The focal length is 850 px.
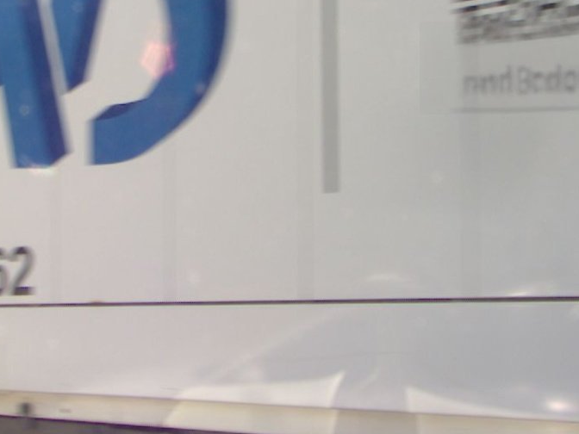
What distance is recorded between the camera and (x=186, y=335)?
7.72 ft

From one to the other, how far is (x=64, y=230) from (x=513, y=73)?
1311 mm

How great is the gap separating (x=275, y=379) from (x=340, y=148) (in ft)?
1.96

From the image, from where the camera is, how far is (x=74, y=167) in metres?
2.56

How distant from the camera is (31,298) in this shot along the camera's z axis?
255 cm

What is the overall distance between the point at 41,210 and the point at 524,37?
4.61 ft

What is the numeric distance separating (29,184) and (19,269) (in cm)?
26

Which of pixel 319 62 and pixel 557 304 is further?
pixel 319 62

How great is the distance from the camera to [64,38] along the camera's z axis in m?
2.58

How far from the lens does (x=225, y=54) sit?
7.79ft

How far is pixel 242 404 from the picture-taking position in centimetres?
227

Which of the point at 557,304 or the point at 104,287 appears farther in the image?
the point at 104,287

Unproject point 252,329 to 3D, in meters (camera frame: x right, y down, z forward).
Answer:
(-0.10, 0.29, 2.29)

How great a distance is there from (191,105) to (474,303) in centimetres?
91

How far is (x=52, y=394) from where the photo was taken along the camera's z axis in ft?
8.15

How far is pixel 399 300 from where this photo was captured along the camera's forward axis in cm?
215

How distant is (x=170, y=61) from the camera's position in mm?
2430

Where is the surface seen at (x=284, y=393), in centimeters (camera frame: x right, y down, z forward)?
(-1, 44, 223)

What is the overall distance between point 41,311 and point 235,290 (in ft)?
2.11

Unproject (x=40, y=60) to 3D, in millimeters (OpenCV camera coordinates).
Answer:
(-775, -475, 2604)
